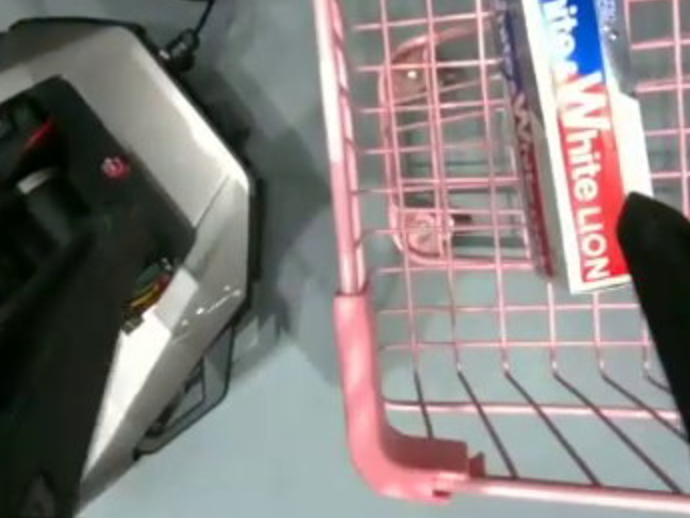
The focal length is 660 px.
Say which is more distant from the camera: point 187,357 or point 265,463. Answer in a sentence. Looking at point 187,357 and point 265,463, the one further back is point 265,463.
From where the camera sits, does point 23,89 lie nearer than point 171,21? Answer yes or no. yes
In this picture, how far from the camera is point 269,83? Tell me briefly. The scene depth at point 269,83 is 97.7 centimetres.
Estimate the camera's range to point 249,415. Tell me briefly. The camera is separated from point 249,415 by 101.7 centimetres.
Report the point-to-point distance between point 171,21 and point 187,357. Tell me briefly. distance from point 171,21 to point 187,357 is roughly 48.9 centimetres
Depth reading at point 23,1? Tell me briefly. From the lens, point 23,1 is about 96.3 centimetres away.
